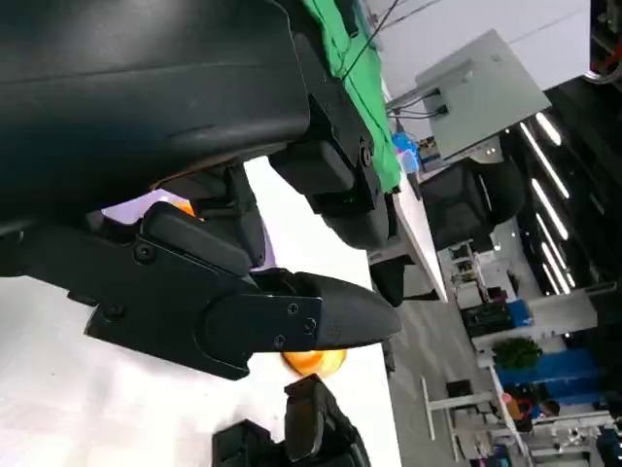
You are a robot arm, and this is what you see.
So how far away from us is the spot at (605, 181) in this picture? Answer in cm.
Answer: Close to 413.7 cm.
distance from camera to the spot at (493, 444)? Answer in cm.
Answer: Somewhere near 398.7 cm.
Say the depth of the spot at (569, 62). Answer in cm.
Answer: Somewhere near 194.4 cm.
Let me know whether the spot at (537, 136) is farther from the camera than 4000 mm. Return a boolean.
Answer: true
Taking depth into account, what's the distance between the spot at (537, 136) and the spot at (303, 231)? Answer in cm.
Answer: approx 517.8 cm
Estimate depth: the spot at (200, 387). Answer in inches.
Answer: It's roughly 11.6 in from the lens.
